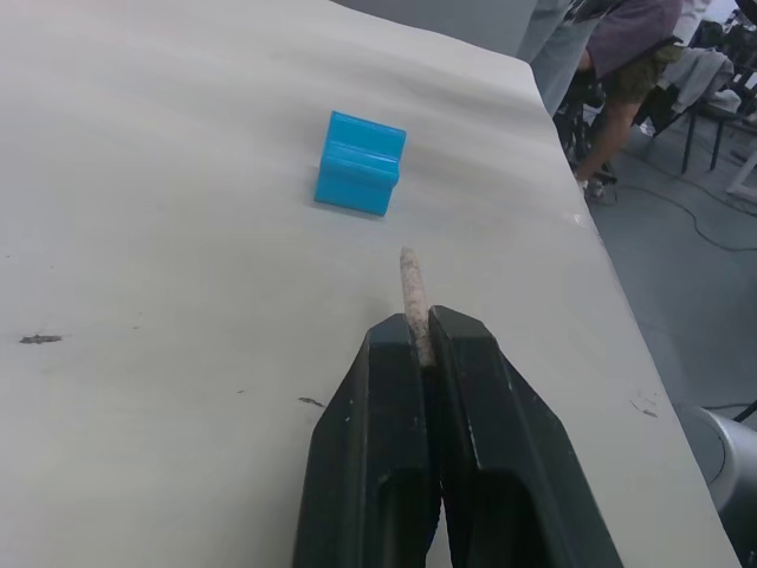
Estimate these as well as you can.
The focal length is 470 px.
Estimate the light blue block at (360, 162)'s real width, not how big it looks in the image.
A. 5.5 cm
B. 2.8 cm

B

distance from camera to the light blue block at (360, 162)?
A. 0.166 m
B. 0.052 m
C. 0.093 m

A

